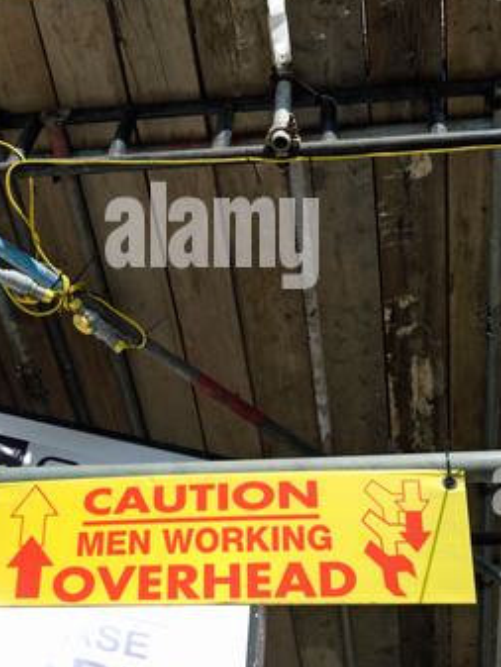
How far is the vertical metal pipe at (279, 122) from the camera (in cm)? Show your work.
Opposite edges: (280, 78), (280, 157)
Actual span ≈ 28.9 cm
Apparent span = 157 − 78 = 79 px
Focal length ≈ 840 px
Depth = focal length × actual span / apparent span = 840 × 28.9 / 79 = 307.3 cm
